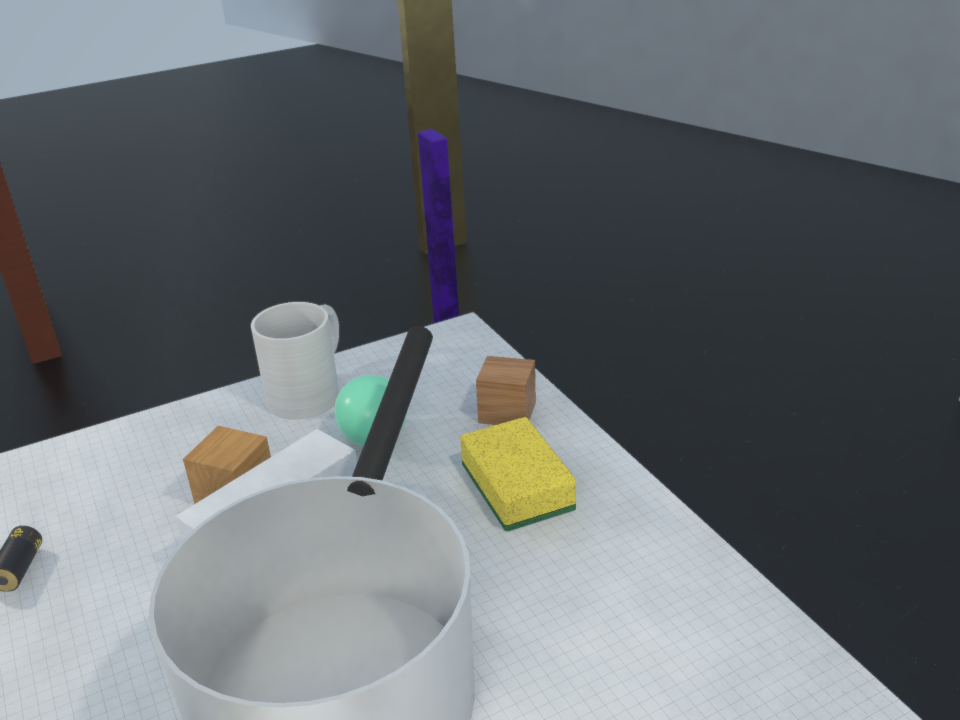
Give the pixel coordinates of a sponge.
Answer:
(518, 473)

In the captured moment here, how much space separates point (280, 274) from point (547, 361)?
930mm

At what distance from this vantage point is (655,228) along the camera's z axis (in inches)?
121.08

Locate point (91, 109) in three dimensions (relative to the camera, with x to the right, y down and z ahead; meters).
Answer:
(-1.721, -1.110, 4.402)

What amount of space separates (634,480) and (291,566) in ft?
1.013

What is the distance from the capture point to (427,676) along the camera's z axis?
0.579m

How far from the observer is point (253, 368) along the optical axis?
249.6 centimetres

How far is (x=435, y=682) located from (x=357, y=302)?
2224 mm

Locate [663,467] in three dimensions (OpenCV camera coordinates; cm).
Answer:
(38.5, 22.5, 208.4)

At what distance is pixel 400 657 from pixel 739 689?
0.236m

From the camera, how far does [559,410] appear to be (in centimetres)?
96.5

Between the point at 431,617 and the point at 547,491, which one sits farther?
the point at 547,491

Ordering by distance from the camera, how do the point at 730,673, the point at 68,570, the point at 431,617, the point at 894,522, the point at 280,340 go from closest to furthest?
the point at 730,673
the point at 431,617
the point at 68,570
the point at 280,340
the point at 894,522

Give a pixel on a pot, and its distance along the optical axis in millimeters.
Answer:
(323,595), 763 millimeters

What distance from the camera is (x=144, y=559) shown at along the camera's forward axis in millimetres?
815

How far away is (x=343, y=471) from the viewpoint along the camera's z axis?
2.745ft

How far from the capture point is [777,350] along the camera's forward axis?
2448 millimetres

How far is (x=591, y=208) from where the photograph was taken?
3.227m

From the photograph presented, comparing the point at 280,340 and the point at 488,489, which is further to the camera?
the point at 280,340
